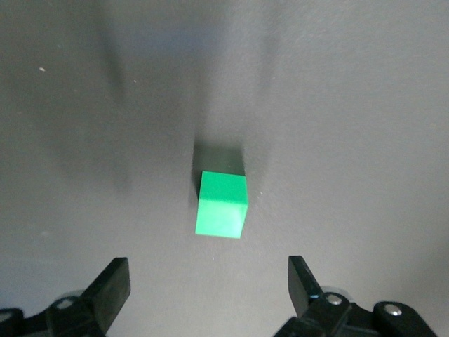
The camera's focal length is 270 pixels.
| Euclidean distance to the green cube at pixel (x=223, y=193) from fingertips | 2 inches |
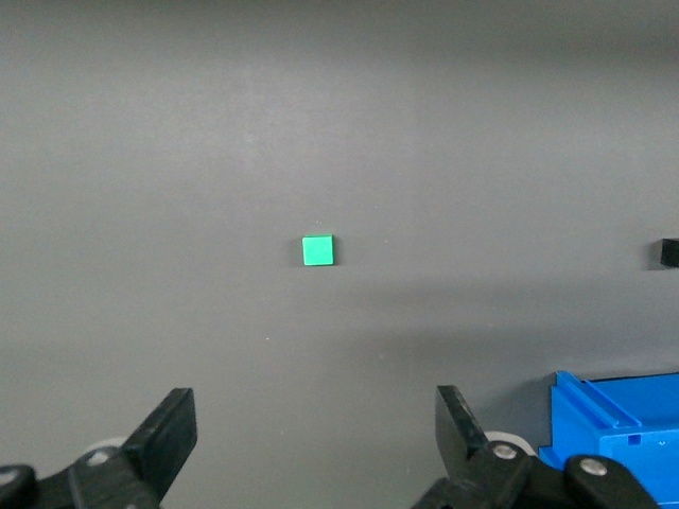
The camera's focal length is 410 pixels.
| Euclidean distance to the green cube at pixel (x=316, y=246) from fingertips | 14 inches |
